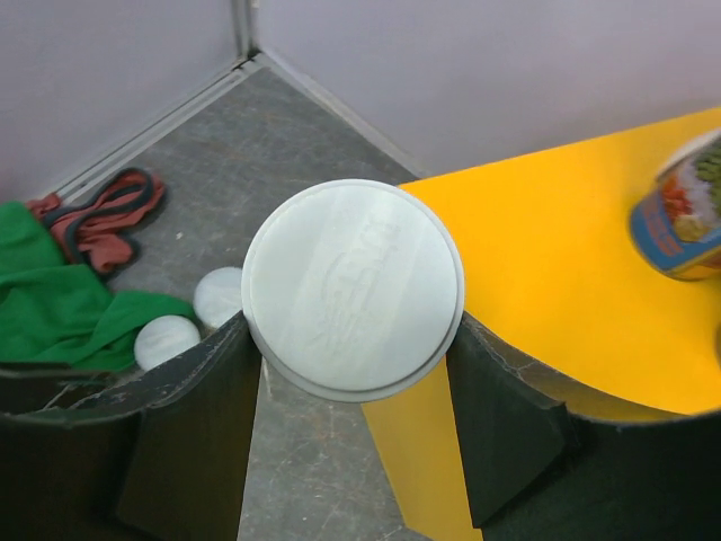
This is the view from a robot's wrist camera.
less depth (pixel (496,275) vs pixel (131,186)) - Pixel (496,275)
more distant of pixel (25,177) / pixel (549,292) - Pixel (25,177)
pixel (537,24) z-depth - 45.8 cm
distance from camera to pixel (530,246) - 27.2 cm
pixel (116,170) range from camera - 64.2 cm
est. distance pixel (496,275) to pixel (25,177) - 68.3 cm
